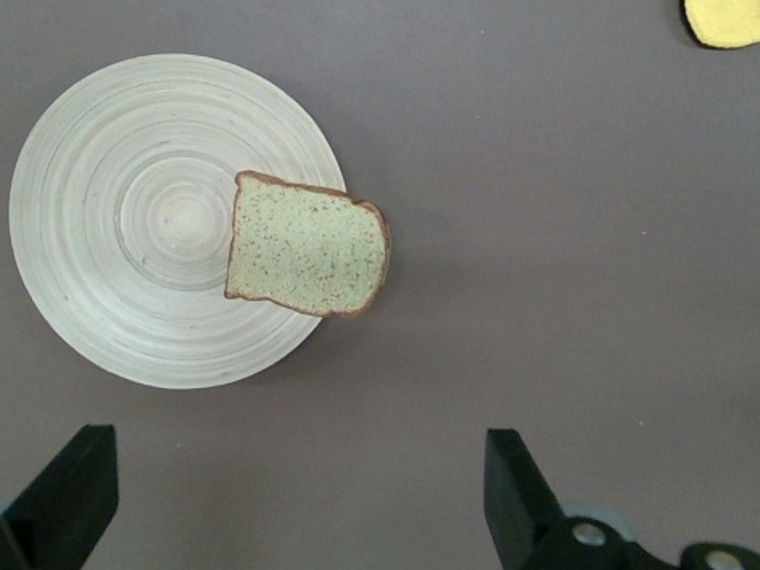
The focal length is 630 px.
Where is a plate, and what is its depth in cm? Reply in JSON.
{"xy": [131, 214], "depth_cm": 57.5}
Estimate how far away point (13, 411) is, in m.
0.612
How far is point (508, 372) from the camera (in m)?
0.607
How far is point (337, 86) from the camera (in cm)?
56.9
